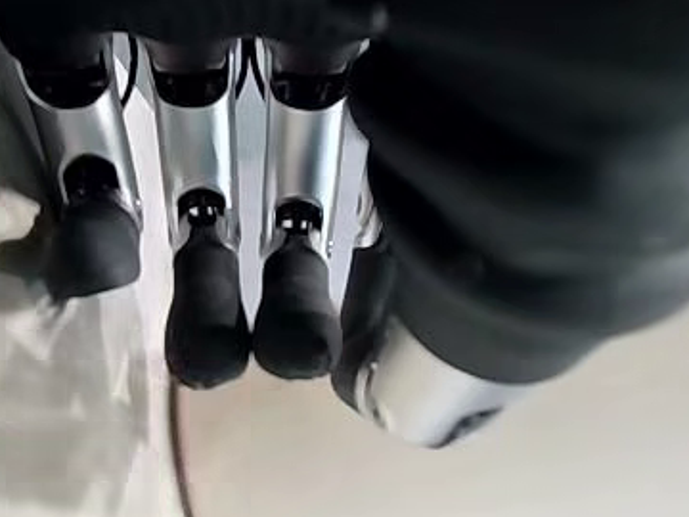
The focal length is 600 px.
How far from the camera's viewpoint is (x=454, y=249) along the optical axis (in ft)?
0.250

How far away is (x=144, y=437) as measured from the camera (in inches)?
5.23

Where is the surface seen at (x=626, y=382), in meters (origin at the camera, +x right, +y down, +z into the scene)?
(0.070, 0.032, 0.160)

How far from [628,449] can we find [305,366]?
9.5 centimetres

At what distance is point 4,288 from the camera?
8.6 centimetres

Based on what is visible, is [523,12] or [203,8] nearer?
[523,12]

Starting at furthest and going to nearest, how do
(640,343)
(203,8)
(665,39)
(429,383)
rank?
(640,343) > (429,383) > (203,8) > (665,39)

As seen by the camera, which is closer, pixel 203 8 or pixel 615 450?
pixel 203 8

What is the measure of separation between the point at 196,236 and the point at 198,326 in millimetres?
33

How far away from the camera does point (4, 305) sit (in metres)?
0.086

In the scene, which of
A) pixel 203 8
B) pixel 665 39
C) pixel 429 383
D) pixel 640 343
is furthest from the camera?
pixel 640 343

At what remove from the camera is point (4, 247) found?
89mm

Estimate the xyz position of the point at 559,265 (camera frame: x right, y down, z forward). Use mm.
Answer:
(23, 1, 69)

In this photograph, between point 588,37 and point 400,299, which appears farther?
point 400,299

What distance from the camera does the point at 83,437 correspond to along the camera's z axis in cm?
10.2

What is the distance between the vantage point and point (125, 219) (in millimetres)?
112

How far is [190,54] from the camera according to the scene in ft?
0.370

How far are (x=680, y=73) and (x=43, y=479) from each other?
0.308ft

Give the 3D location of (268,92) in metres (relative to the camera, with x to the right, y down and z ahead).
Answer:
(-0.016, -0.034, 0.125)

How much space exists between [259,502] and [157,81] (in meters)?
0.109

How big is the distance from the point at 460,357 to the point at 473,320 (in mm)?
11

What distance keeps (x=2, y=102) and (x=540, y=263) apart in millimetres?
88

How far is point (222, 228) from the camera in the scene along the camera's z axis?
145 millimetres
